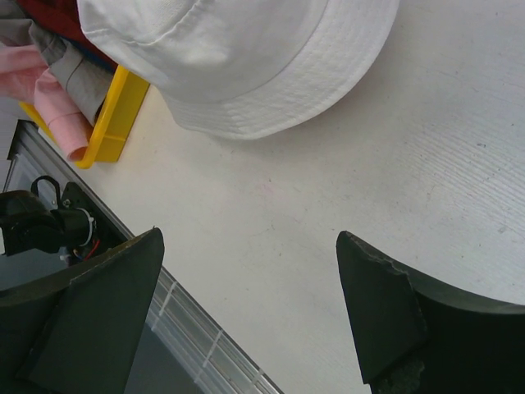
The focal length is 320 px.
Question: tcp to the white hat located at <241, 69> along the approach axis, how far
[a] 2.7 in
[b] 5.1 in
Answer: [b] 5.1 in

Question: how much do we shift the wrist sideways to center the fingers on the white hat located at <241, 69>
Report lengths in inches.
Answer: 0.4 in to the left

